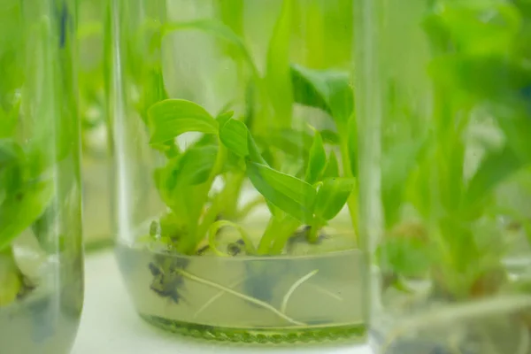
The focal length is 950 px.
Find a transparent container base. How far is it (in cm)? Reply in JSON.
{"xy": [248, 295], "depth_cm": 24.3}
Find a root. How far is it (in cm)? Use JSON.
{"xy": [240, 296], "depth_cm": 24.3}
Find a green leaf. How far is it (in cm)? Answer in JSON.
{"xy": [216, 33], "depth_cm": 24.9}
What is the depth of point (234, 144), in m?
0.239
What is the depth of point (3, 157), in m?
0.222
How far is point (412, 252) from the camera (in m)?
0.208
